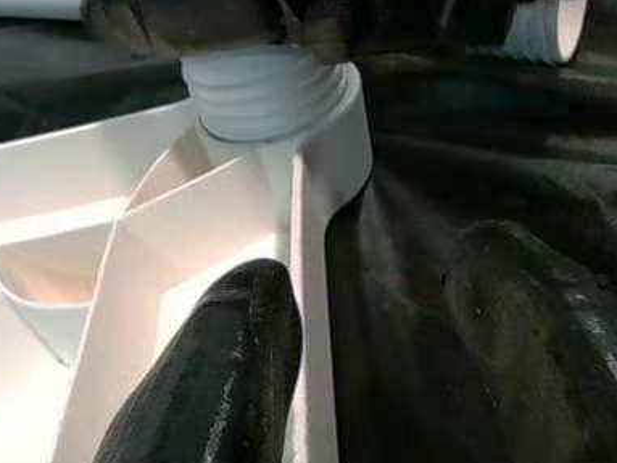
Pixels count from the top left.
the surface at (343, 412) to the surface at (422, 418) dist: 1.9 centimeters
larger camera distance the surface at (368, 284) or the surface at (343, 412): the surface at (368, 284)
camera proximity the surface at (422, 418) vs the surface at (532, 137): the surface at (422, 418)
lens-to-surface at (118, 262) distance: 17.0 centimeters
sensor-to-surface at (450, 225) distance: 19.6 centimeters
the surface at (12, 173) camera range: 22.5 centimeters
